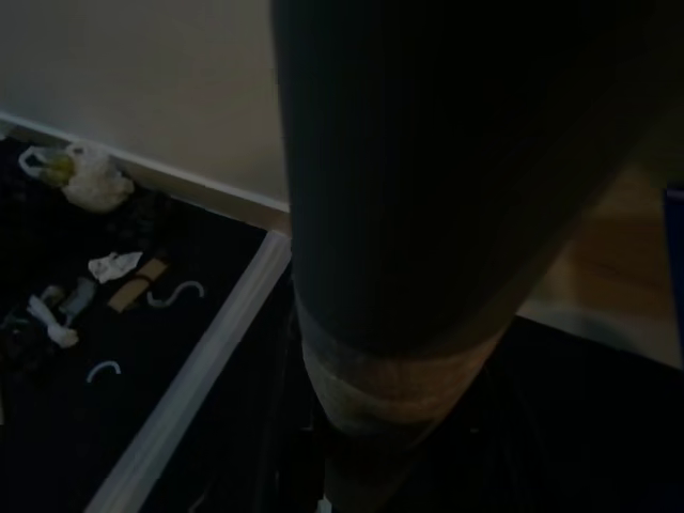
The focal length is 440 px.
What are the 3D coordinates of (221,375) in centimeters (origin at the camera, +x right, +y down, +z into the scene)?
(-22.1, 21.8, 76.5)

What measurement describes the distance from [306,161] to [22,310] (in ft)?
3.38

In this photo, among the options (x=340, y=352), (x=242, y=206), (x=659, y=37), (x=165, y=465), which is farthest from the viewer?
(x=242, y=206)

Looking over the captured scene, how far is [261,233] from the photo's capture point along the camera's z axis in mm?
923

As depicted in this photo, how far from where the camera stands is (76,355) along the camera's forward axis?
80.1cm

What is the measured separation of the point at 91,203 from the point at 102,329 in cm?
28.8

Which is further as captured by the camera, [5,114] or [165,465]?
[5,114]

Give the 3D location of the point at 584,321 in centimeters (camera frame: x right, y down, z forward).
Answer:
(40.9, 12.0, 74.9)

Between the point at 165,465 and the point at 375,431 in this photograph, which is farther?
the point at 165,465

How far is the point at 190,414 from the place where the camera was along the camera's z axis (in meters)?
0.73

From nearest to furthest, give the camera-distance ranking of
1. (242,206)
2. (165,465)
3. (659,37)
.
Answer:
(659,37) → (165,465) → (242,206)

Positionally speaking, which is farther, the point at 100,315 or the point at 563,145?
the point at 100,315

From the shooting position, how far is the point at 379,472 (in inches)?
2.81

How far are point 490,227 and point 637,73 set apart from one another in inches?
0.69

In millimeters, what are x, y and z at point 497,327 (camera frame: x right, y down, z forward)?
(20, 10, 59)

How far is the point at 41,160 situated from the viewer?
942 millimetres

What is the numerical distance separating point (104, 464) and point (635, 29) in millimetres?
861

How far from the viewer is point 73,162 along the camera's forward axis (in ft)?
3.00

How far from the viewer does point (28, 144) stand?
100.9 cm

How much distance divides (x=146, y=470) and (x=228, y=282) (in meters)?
0.35

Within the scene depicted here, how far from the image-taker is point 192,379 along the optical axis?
764 millimetres

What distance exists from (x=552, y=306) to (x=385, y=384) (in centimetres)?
79.9

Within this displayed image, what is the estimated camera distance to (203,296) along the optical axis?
84.9 cm
